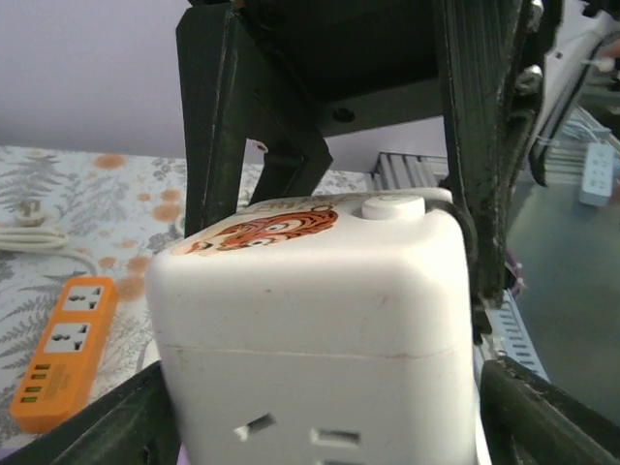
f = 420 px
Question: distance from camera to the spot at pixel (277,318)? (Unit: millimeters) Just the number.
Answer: 66

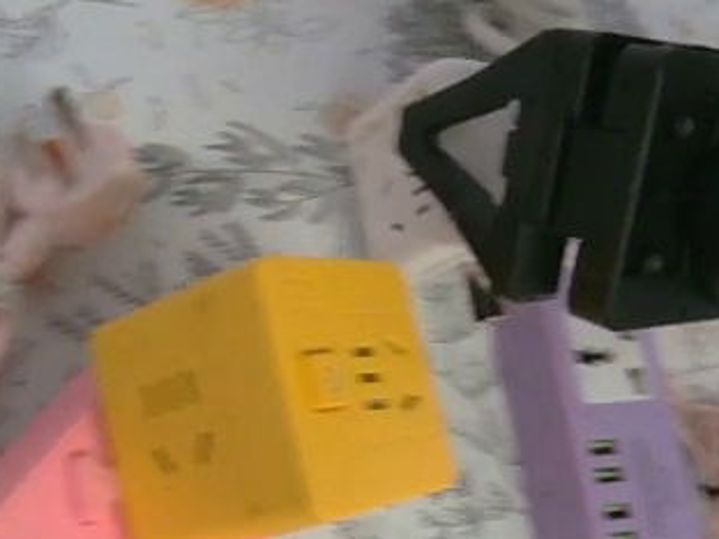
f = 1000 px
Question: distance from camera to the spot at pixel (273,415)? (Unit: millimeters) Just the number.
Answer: 208

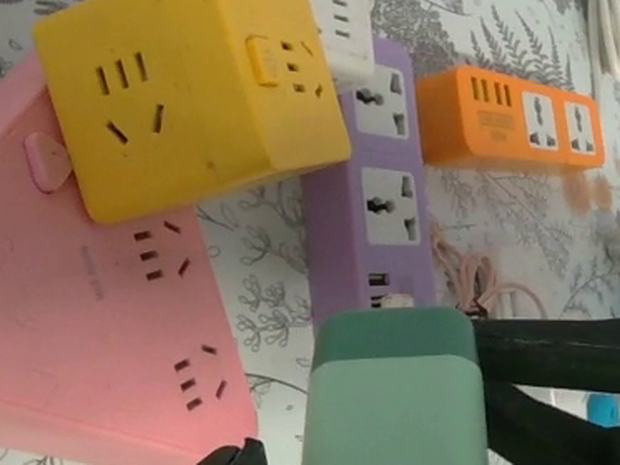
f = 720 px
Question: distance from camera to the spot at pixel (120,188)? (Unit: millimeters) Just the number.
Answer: 208

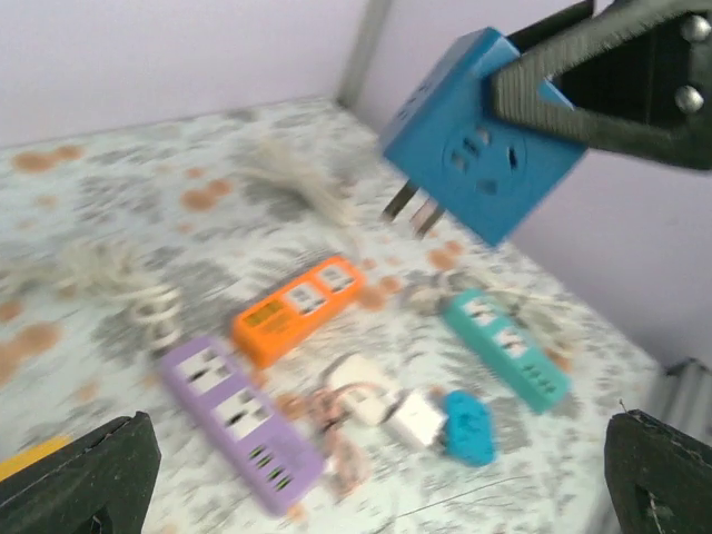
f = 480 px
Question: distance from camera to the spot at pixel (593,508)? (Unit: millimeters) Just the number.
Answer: 469

